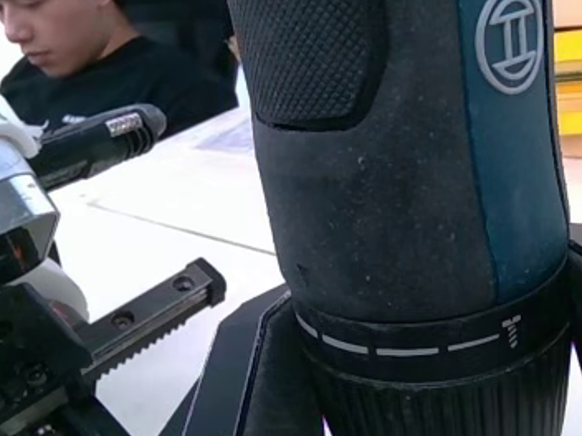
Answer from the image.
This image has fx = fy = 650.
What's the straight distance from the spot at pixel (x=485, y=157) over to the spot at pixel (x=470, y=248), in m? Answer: About 0.01 m apart.
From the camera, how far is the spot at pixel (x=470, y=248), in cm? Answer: Somewhere near 7 cm.
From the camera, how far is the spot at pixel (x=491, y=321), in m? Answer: Close to 0.07 m.
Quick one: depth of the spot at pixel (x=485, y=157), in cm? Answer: 6 cm or so.
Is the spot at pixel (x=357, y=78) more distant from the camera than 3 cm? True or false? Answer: true
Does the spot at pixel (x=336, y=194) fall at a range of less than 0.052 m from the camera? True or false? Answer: false
